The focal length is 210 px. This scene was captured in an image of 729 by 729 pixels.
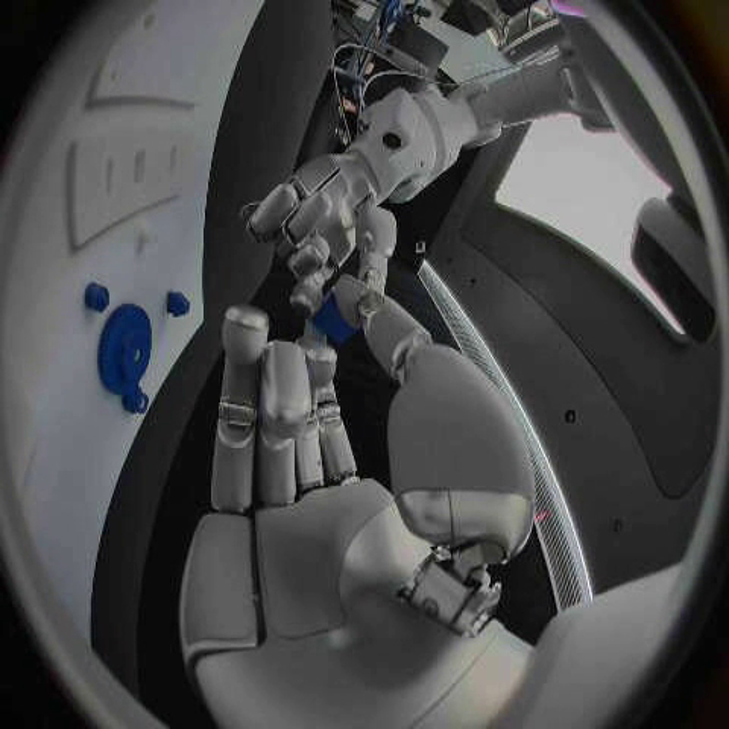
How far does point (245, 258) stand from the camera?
375 mm

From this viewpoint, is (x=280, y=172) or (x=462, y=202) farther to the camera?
(x=462, y=202)

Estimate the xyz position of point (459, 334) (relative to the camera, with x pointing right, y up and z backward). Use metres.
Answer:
(1.018, 0.238, -1.907)

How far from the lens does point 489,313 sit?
156.4cm

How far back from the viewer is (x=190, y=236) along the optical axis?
0.530ft

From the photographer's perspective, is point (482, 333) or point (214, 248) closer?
point (214, 248)

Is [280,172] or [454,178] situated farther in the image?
[454,178]

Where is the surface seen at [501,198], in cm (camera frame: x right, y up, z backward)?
(133.9, 124.3, -139.0)

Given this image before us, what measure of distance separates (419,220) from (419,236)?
0.178m

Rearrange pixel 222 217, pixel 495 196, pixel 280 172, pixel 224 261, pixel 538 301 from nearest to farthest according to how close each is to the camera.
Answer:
pixel 222 217 < pixel 224 261 < pixel 280 172 < pixel 538 301 < pixel 495 196

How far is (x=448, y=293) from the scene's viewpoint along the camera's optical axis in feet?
6.952

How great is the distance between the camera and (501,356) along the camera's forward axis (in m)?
1.409

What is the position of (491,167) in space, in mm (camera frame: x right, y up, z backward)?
(1377, 1633, -1478)

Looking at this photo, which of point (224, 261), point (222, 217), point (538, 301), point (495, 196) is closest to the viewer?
point (222, 217)

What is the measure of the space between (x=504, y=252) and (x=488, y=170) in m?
0.874

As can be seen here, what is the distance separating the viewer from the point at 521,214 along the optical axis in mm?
1157

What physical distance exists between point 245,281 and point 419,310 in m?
1.817

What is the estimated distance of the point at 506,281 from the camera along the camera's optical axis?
1389 millimetres

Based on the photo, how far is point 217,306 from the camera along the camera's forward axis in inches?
12.11

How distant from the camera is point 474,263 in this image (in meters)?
1.756

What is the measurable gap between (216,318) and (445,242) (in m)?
2.600

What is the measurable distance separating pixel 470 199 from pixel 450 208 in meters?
0.364

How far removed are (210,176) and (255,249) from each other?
28.2cm
